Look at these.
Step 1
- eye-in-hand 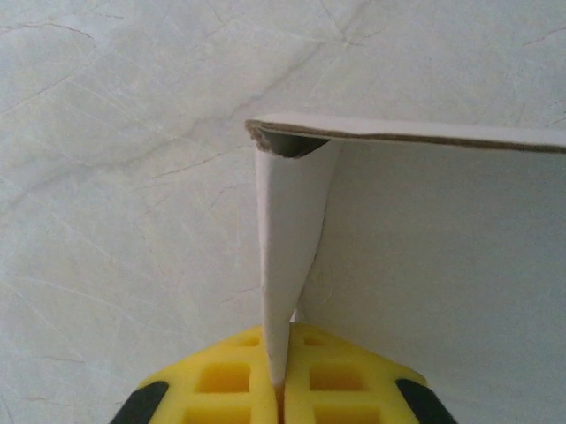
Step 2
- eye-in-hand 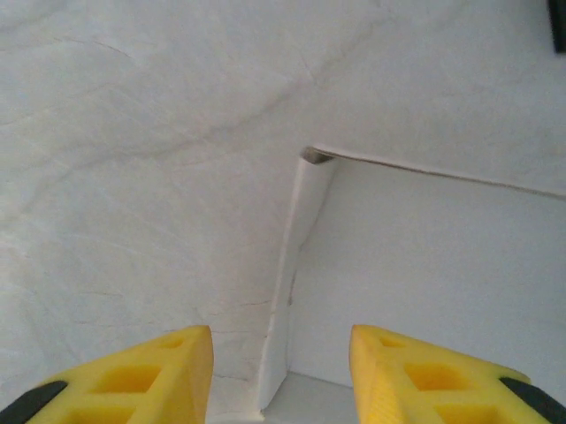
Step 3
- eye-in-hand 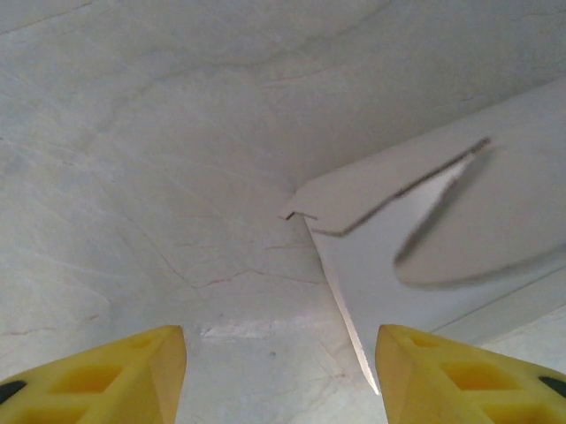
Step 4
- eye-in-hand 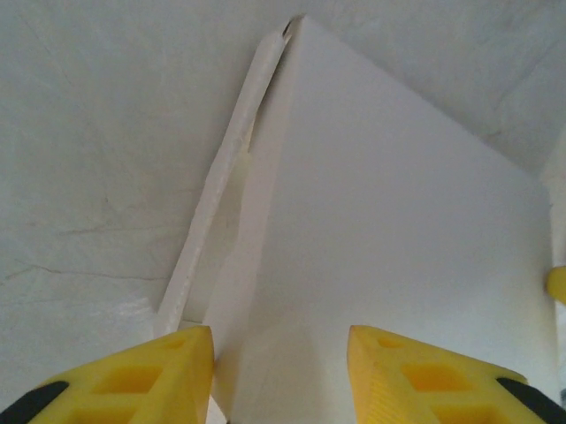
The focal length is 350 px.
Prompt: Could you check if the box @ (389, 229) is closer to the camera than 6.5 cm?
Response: No

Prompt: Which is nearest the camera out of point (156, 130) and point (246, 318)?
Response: point (246, 318)

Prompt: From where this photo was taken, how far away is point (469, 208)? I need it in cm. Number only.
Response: 16.3

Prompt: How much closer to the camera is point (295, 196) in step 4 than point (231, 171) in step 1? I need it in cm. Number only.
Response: 3.1

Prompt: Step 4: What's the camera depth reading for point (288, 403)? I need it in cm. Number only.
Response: 10.1

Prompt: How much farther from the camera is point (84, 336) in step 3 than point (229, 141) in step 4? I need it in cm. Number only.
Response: 5.3

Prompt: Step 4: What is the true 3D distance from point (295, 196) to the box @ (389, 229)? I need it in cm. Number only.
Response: 4.4

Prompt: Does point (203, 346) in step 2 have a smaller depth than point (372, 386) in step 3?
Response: Yes

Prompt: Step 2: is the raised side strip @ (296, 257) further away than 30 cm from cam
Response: No

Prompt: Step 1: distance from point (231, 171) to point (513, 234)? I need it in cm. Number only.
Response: 10.7

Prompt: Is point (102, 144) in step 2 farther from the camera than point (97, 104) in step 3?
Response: Yes

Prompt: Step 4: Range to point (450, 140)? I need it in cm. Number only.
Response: 16.1

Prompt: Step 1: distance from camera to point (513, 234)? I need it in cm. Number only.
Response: 12.1

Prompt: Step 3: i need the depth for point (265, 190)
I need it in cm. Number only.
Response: 20.4

